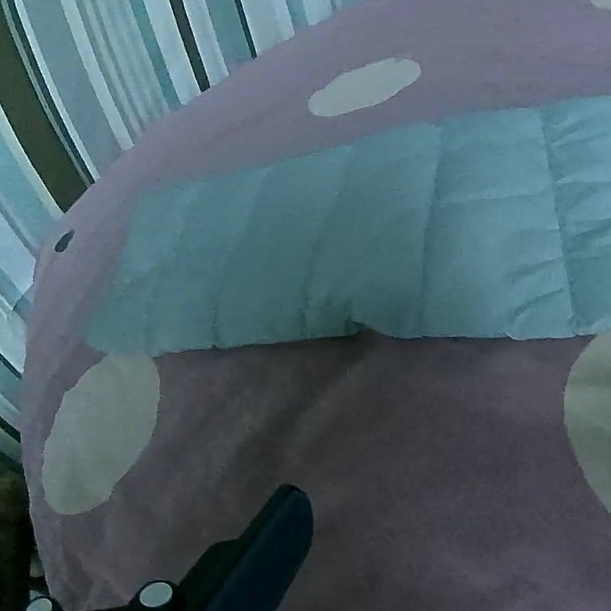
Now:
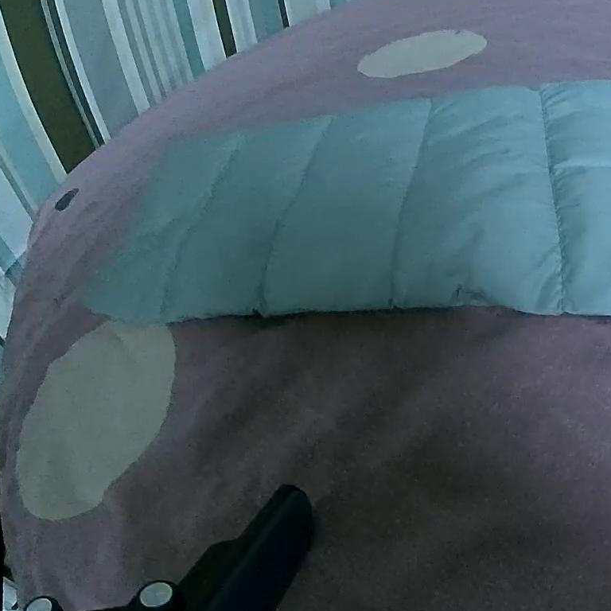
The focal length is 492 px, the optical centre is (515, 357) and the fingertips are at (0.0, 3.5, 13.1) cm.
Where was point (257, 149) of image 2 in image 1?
[214, 196]
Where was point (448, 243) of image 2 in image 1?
[344, 281]
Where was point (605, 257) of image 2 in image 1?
[461, 285]
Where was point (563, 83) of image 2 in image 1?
[466, 116]
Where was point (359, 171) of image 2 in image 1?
[288, 216]
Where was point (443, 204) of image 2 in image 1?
[345, 246]
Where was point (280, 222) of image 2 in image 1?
[228, 265]
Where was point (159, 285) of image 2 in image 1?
[142, 324]
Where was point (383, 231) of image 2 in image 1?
[300, 272]
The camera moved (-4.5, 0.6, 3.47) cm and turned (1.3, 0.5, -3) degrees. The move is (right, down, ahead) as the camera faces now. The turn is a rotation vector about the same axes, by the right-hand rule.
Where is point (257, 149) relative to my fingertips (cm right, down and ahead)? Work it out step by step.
Same point in image 1: (214, 196)
Lens distortion: significant, but it mostly cancels in the depth
Without the rotation = (214, 196) rotated by (-1.3, -0.5, 3) degrees = (219, 192)
Disparity in y = 192 - 149 = 43 px
Pixels from centre = 192 - 357 = -165 px
Depth = (focal length · move down - pixels from centre · move ahead) / disparity = (492 · 0.6 - (-165) · 3.47) / 43 = (295.2 - (-572.55)) / 43 = 867.75 / 43 = 20.2 cm
Right of the camera ≈ -12.7 cm
Down from the camera ≈ -10.3 cm
Offset = (right, down, depth) - fingertips = (-12.7, -10.3, 20.2) - (0.0, 3.5, 13.1) = (-12.7, -13.8, 7.1) cm
Between the fingers? no
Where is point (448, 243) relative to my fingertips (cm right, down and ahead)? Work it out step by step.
Same point in image 1: (344, 281)
Lens distortion: too large to triangulate
Depth by eye ≈ 14.4 cm
Right of the camera = (x - centre x) · depth / focal length = (448 - 515) · 14.4 / 492 = -2.0 cm
Down from the camera = (y - centre y) · depth / focal length = (243 - 357) · 14.4 / 492 = -3.3 cm
Offset = (right, down, depth) - fingertips = (-2.0, -3.3, 14.4) - (0.0, 3.5, 13.1) = (-2.0, -6.8, 1.3) cm
Between the fingers? no
